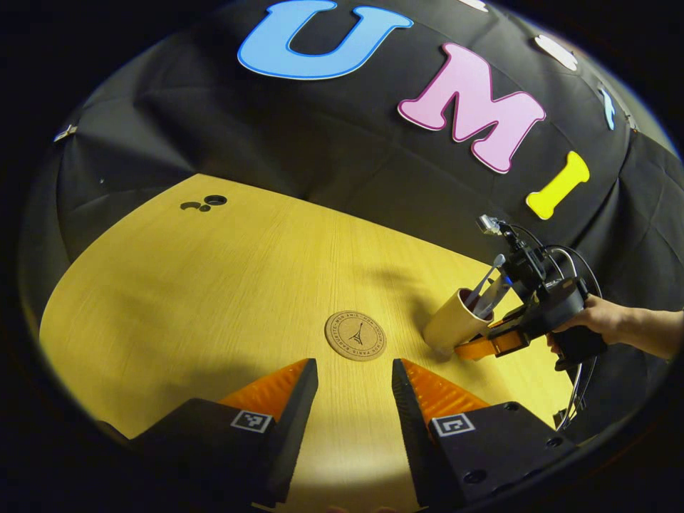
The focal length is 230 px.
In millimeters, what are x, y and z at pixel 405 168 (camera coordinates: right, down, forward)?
(155, -251, 514)

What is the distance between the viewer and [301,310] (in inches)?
11.49

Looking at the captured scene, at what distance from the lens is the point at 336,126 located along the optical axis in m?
0.429

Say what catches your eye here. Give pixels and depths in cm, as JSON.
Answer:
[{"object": "wooden desktop", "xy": [203, 286], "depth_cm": 25.9}, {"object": "round cork coaster", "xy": [355, 335], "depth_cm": 28.0}, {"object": "cup", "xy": [454, 326], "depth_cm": 28.0}]

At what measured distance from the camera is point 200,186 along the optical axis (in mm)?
472

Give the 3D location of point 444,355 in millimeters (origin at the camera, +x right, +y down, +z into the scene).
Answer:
(159, 176, 300)

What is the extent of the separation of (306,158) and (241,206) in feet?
0.663

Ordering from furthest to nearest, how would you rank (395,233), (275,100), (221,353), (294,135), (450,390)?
(395,233)
(294,135)
(275,100)
(221,353)
(450,390)

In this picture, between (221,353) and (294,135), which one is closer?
(221,353)

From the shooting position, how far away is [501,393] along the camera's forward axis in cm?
24.4

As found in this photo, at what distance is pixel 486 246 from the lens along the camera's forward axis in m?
0.725

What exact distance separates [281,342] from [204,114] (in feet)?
1.886

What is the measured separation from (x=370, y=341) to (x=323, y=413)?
0.423 feet

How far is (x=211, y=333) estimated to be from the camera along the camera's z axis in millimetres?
211

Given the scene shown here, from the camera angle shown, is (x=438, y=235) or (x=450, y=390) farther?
(x=438, y=235)

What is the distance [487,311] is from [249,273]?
35.5 centimetres

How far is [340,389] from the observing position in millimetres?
208

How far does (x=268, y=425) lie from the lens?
0.061m
